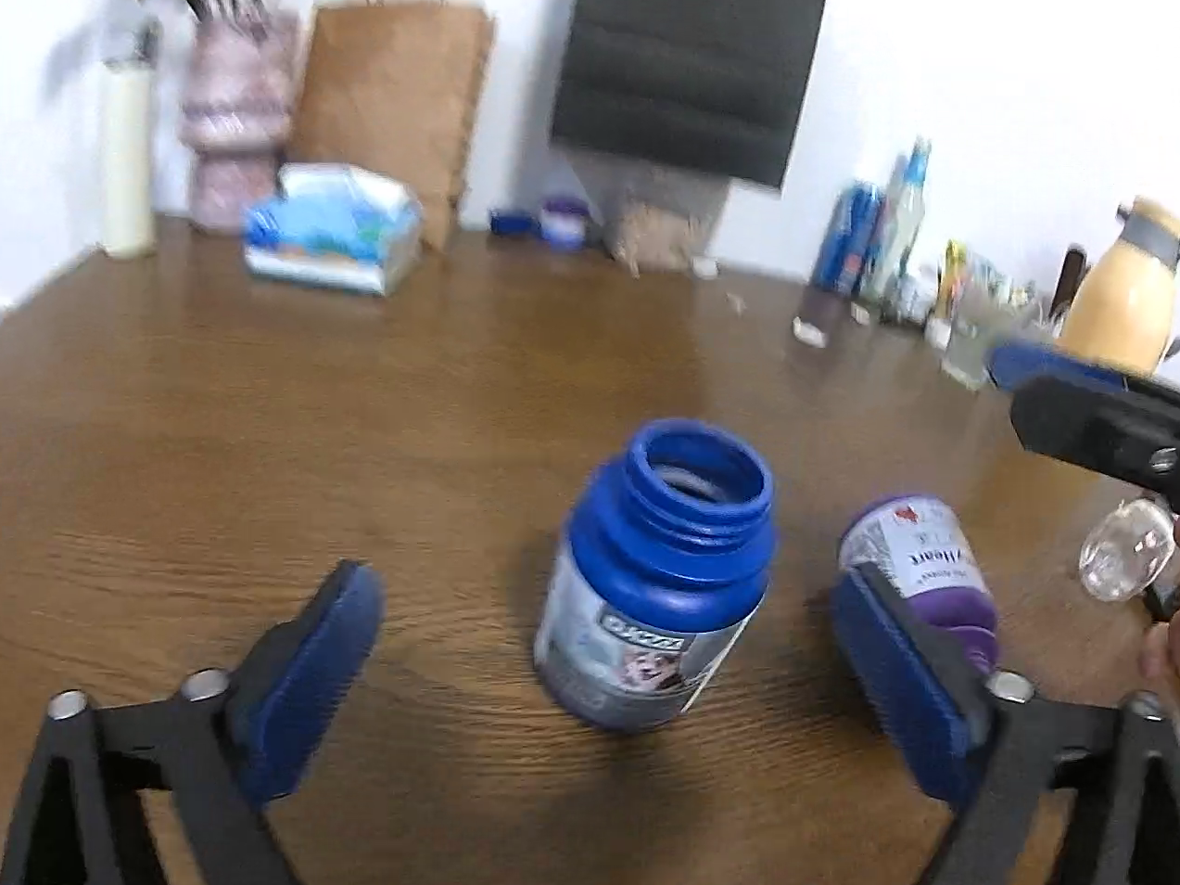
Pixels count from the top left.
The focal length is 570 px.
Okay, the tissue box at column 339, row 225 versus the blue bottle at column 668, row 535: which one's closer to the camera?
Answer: blue bottle
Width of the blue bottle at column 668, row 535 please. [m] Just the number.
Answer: 0.058
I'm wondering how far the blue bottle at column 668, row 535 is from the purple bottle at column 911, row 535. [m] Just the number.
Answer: 0.136
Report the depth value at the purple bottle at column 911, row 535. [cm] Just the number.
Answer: 21.3
